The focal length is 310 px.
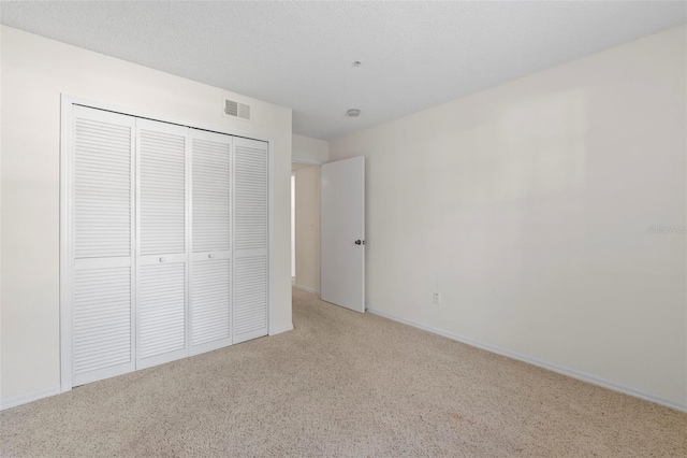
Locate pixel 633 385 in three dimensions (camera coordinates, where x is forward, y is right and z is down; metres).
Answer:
(2.16, 2.04, 1.10)

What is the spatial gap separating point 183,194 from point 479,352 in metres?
3.08

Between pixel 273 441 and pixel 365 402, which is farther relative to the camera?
pixel 365 402

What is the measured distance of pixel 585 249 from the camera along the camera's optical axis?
7.79 feet

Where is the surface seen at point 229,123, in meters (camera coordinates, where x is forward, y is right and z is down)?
(2.98, -1.11, -1.02)

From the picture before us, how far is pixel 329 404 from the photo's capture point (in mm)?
2045

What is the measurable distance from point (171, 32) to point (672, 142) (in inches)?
133

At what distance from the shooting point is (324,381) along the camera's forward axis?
7.72 ft

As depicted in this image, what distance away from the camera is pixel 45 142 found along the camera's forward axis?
2125mm

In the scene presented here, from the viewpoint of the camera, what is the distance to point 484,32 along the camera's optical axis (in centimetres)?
203

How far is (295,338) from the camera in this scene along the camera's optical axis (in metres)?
3.20

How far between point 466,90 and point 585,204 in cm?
145

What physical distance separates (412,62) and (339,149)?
223 centimetres

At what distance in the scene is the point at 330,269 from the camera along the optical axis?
4.57m

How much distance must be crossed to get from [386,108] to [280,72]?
129cm

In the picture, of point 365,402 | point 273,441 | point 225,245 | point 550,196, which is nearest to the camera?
point 273,441

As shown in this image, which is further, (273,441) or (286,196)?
(286,196)

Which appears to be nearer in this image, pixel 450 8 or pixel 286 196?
pixel 450 8

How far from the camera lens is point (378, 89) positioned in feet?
9.54

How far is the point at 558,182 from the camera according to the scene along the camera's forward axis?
8.20ft

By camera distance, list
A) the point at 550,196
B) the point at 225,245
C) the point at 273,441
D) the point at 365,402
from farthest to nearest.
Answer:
1. the point at 225,245
2. the point at 550,196
3. the point at 365,402
4. the point at 273,441

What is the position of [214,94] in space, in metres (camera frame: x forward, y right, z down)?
(2.88, -1.21, -1.26)

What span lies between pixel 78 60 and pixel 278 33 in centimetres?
151
